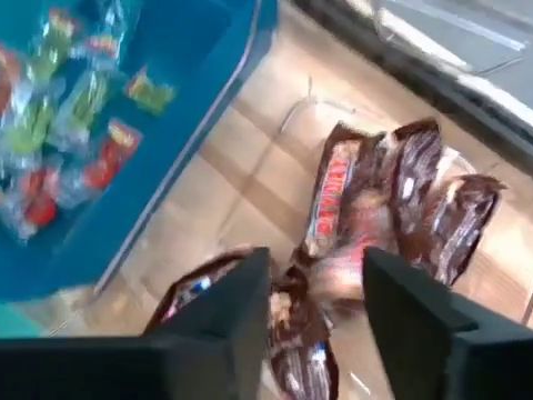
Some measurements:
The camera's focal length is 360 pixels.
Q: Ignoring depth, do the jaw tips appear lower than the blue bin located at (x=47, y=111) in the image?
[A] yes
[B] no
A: [A]
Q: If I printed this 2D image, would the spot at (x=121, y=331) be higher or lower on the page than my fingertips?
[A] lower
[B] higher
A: [A]
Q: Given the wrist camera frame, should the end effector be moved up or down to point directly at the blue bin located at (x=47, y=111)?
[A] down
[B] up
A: [B]
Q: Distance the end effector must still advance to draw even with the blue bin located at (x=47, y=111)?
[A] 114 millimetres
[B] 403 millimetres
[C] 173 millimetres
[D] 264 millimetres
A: [C]
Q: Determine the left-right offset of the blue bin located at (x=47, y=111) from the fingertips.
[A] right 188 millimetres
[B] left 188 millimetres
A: [B]
